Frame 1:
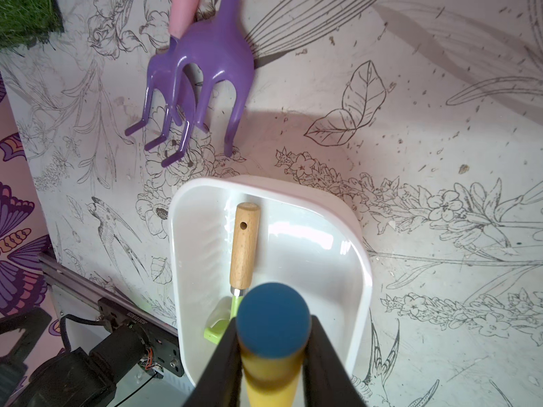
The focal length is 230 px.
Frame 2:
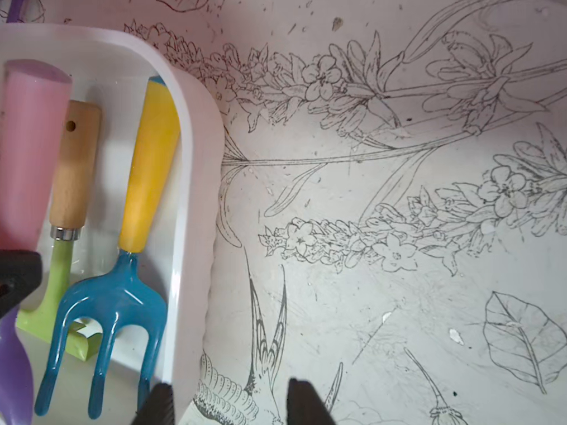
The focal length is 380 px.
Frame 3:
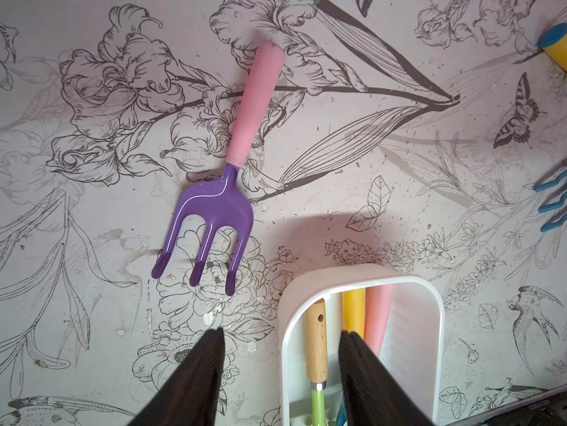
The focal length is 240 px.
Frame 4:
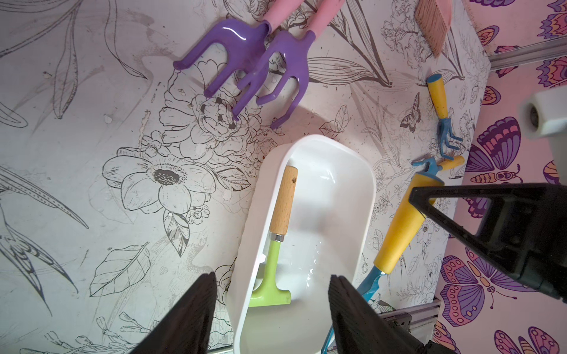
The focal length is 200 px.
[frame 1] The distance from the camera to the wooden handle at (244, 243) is 219 millimetres.
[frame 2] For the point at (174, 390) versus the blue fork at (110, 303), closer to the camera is the point at (174, 390).
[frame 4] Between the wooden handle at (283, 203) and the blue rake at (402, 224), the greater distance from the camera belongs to the wooden handle.
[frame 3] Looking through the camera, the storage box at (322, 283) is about 217 millimetres away.
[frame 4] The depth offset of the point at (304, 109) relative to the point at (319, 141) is 64 millimetres.
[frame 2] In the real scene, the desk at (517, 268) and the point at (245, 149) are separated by 150 millimetres, point to point.
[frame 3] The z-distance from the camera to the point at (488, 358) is 355 millimetres.
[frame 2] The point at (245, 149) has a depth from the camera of 226 millimetres.
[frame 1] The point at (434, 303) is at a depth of 189 millimetres.
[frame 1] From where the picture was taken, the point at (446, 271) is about 178 millimetres away.
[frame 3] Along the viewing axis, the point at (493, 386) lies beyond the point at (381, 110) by 116 millimetres.
